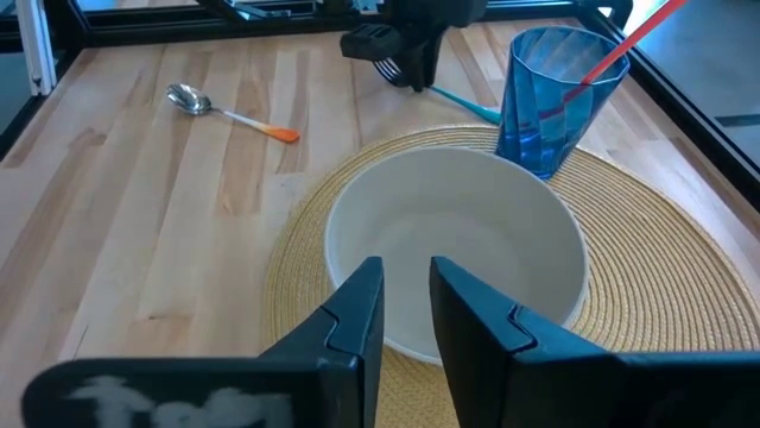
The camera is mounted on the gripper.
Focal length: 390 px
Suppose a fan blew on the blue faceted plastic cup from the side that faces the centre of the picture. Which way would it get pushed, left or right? right
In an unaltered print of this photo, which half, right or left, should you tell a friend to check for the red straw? right
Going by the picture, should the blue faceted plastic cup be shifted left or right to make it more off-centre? right
